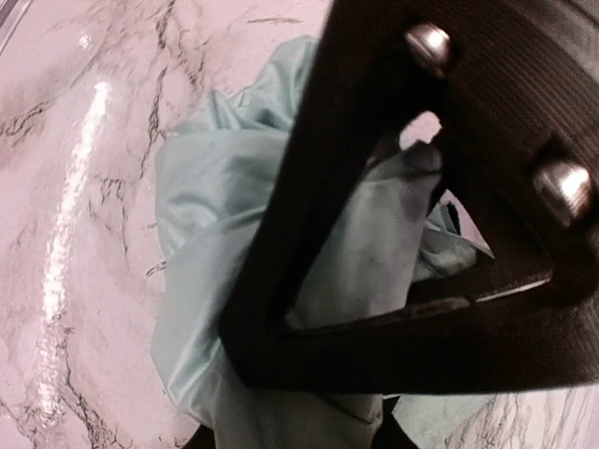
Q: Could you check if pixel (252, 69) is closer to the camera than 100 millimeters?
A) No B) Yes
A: A)
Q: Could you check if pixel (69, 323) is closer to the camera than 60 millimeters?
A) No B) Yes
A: A)
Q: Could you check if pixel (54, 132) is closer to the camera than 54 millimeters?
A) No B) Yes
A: A)
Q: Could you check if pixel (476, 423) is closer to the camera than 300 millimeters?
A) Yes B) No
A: A)
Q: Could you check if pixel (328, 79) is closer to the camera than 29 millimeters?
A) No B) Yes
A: A)
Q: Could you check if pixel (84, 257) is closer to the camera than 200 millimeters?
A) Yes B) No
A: A)
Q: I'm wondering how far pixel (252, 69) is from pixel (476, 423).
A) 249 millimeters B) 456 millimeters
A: A)
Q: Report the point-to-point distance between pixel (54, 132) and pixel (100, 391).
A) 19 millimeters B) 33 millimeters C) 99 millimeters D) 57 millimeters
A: C)
